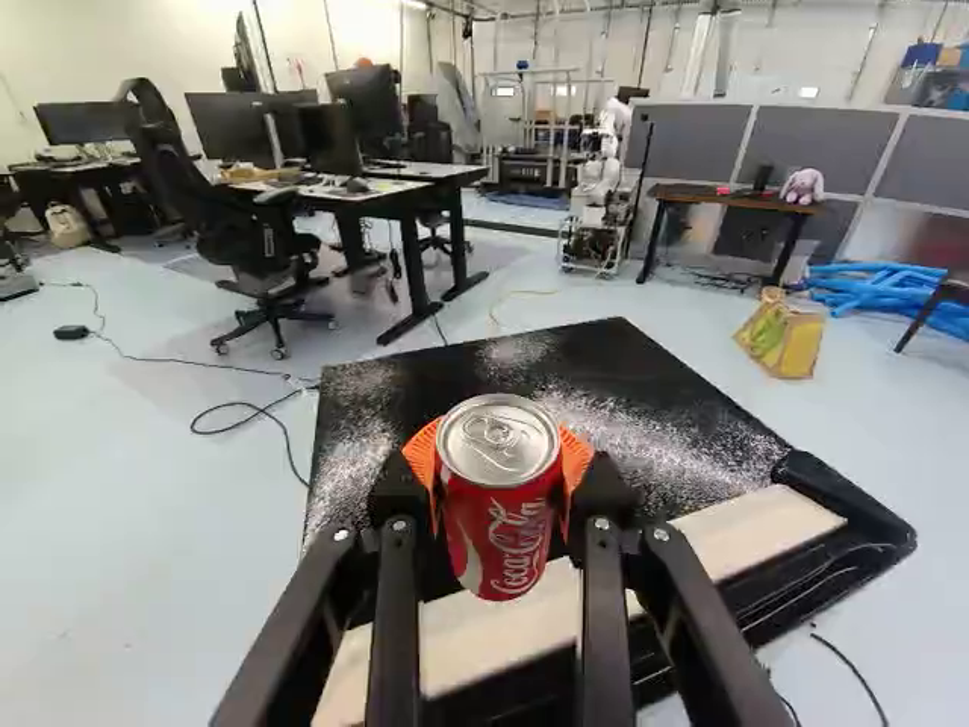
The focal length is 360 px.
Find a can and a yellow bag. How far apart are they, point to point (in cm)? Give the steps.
Can: at (500, 523), depth ≈ 15.6 cm
Yellow bag: at (786, 332), depth ≈ 179.9 cm
Difference across the image ≈ 147.3 cm
Depth difference = 179.9 - 15.6 = 164.3 cm
Straight-line distance = √(difference across the image² + depth difference²) = √(147.3² + 164.3²) = 220.7 cm
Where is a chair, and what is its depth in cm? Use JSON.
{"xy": [249, 252], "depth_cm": 167.6}
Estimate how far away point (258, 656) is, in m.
0.087
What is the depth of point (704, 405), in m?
0.426
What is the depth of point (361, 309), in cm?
242.6
